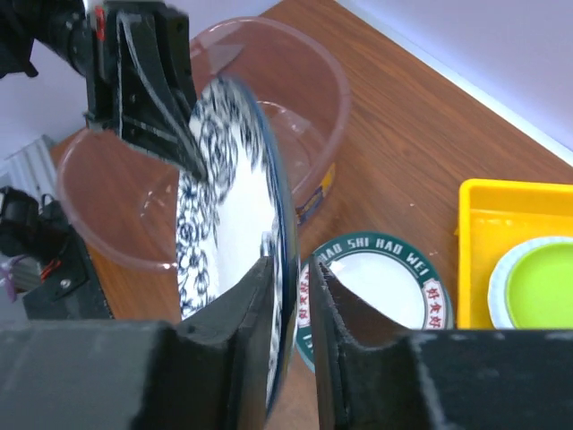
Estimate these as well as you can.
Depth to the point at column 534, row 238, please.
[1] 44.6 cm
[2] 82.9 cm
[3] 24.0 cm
1
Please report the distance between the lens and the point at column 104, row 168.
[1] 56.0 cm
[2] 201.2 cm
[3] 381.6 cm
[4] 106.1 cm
1
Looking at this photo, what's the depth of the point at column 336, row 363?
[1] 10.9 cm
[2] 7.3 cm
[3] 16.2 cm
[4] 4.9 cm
4
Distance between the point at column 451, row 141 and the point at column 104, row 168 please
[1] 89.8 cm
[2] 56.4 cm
2
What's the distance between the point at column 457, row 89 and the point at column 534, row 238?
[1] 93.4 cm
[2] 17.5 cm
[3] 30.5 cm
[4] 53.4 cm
3
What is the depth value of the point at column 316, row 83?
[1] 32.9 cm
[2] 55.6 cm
2
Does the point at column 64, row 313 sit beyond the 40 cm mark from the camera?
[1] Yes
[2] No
1
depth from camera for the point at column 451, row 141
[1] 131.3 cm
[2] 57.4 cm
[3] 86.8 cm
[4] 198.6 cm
2
